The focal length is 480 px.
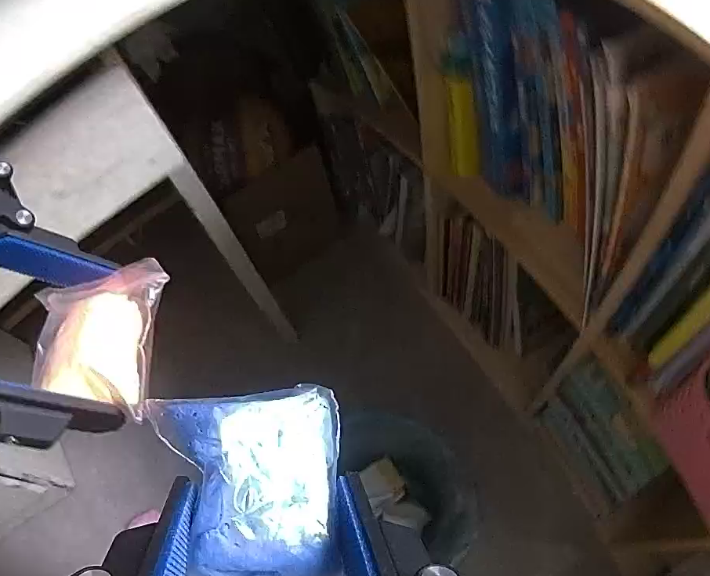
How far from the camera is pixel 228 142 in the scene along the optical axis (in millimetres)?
719

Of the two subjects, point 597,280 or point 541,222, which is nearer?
point 597,280

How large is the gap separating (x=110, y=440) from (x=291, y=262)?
53.1 cm

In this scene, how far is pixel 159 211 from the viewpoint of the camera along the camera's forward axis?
1.04m

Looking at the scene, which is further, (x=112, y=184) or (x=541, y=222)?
(x=541, y=222)

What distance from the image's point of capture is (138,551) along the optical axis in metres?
0.07

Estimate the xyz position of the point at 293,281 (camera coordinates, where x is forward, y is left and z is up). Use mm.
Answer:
(991, 126, 14)

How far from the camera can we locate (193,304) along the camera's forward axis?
3.259 feet

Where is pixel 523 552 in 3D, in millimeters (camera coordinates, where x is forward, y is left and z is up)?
(694, -307, -428)

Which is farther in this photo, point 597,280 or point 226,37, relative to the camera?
point 226,37

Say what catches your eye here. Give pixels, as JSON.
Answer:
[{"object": "bin", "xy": [415, 481]}]

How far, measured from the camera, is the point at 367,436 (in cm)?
62.8

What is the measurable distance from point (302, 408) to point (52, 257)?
110 millimetres

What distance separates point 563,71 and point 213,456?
0.46m

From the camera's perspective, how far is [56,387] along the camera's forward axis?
0.438ft

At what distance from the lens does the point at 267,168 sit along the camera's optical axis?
0.76m

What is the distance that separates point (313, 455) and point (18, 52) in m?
0.33

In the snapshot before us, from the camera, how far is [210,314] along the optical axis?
977 mm
